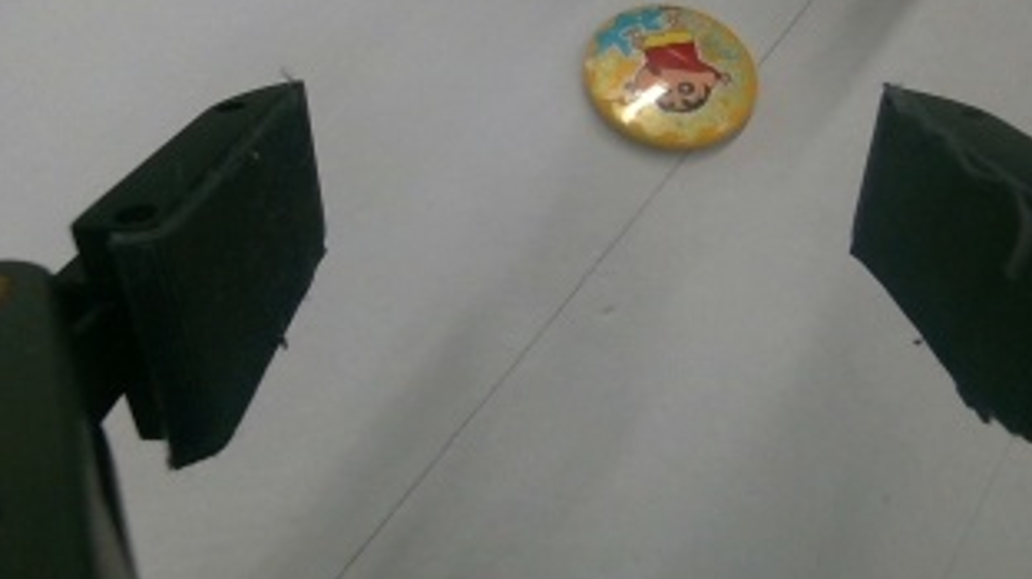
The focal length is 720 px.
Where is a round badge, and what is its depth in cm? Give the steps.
Location: (673, 71)
Edges: (587, 76), (755, 76)
Apparent span = 755 − 587 = 168 px
Real span ≈ 4.3 cm
Distance = focal length × real span ÷ apparent span = 720 × 4.3 ÷ 168 = 18.4 cm
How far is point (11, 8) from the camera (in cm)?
19.2
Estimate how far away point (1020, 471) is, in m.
0.149
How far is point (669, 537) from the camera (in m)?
0.142
